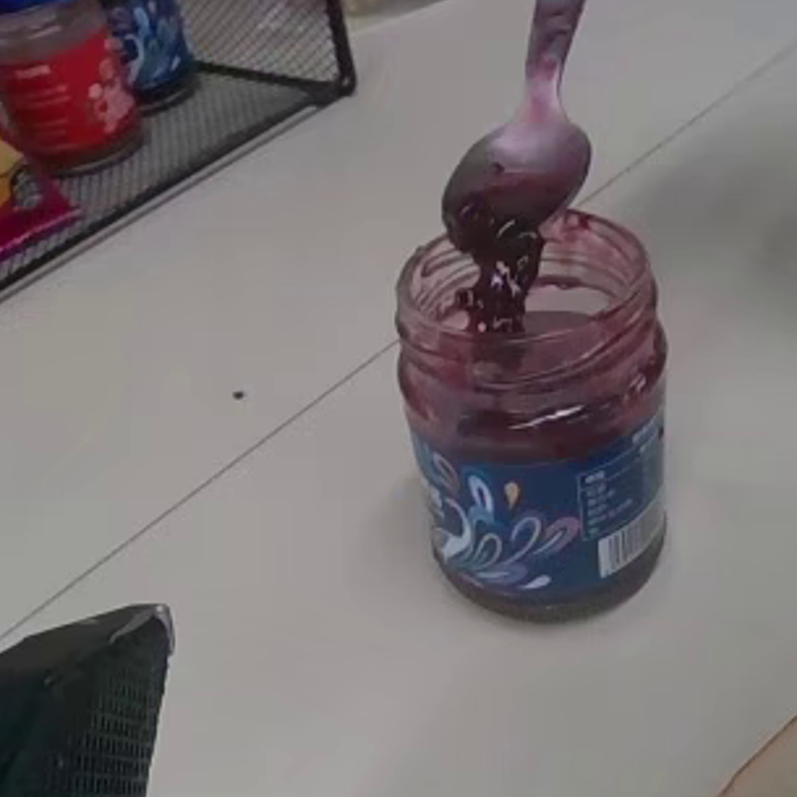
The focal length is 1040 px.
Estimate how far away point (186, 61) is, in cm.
53.1
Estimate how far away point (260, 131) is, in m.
0.486
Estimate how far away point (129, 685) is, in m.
0.092
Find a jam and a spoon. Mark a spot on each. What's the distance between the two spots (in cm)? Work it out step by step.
Jam: pixel (531, 372), depth ≈ 20.6 cm
Spoon: pixel (521, 173), depth ≈ 20.0 cm
Offset across the image ≈ 3.8 cm
Depth offset = 20.6 - 20.0 = 0.6 cm
Straight-line distance = sqrt(offset across the image^2 + depth offset^2) = sqrt(3.8^2 + 0.6^2) = 3.8 cm
